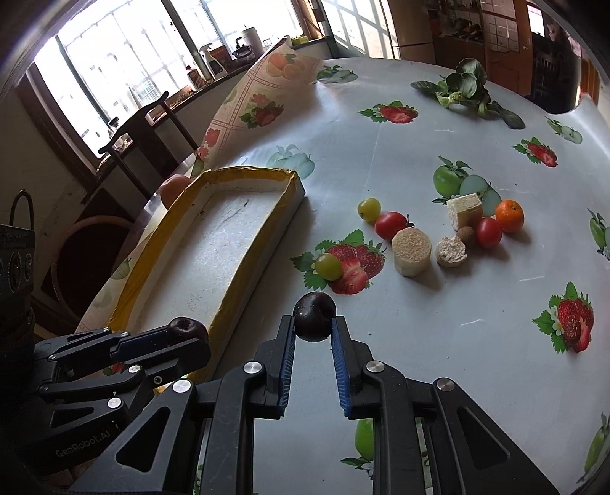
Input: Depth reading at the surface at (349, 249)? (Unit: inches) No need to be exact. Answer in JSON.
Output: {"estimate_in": 9}
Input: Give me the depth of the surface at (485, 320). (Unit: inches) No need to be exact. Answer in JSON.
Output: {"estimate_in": 6}
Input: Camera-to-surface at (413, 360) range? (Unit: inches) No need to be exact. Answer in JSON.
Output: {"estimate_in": 6}
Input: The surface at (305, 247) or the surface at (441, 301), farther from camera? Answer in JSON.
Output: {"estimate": "surface at (305, 247)"}
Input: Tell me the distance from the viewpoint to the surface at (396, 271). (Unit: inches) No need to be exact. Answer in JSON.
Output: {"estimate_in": 8}
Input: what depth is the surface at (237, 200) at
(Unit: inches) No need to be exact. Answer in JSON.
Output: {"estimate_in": 13}
